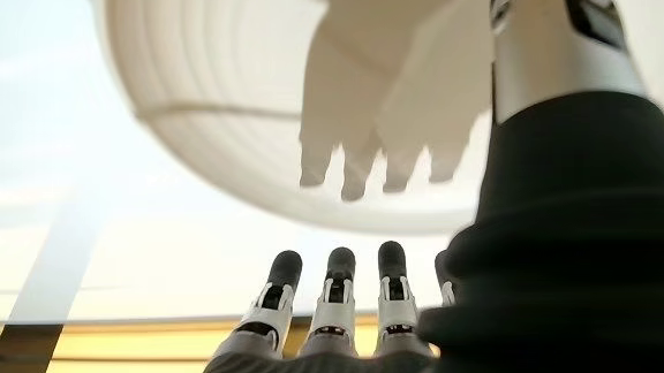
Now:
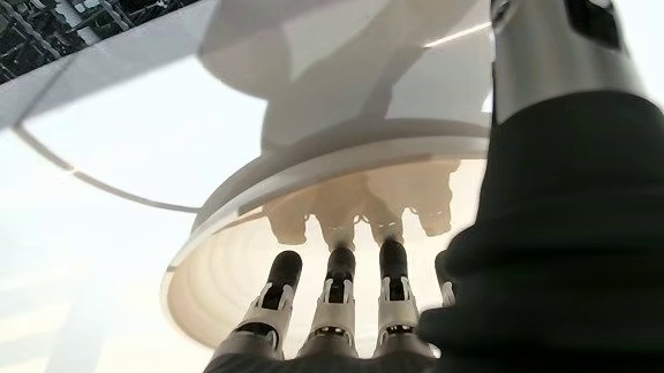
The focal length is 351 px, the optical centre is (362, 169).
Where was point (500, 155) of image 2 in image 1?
on the gripper
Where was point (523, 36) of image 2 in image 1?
on the gripper
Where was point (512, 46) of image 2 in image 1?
on the gripper
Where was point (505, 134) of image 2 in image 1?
on the gripper
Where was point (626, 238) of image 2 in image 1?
on the gripper
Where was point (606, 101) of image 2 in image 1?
on the gripper
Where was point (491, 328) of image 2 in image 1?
on the gripper
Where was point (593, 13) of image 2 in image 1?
on the gripper
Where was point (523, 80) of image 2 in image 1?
on the gripper
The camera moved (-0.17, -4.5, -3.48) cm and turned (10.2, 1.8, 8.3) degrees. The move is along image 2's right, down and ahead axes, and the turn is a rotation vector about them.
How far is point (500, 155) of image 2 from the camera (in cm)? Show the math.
In image 1: it moves with the camera, so can't triangulate
Depth ≈ 6.1 cm
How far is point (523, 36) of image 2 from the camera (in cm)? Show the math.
In image 1: it moves with the camera, so can't triangulate
Depth ≈ 7.1 cm
